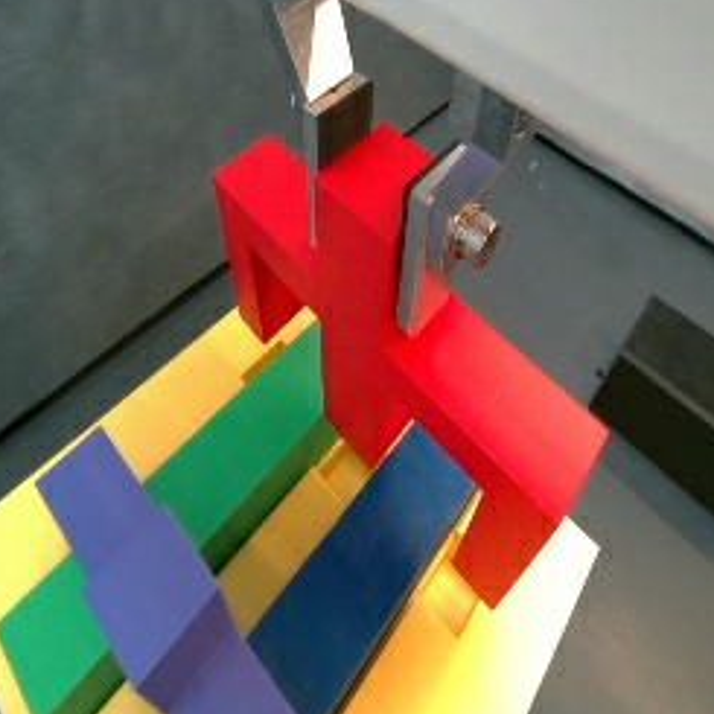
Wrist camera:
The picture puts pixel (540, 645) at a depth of 0.212 m.
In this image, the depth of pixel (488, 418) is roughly 0.136 m.
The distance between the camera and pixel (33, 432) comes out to 0.302 m.
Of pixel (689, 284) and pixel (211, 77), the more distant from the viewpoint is pixel (689, 284).
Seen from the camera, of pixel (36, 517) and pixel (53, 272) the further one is pixel (53, 272).
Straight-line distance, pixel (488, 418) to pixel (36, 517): 0.219 m.
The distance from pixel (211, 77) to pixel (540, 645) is 0.380 m.
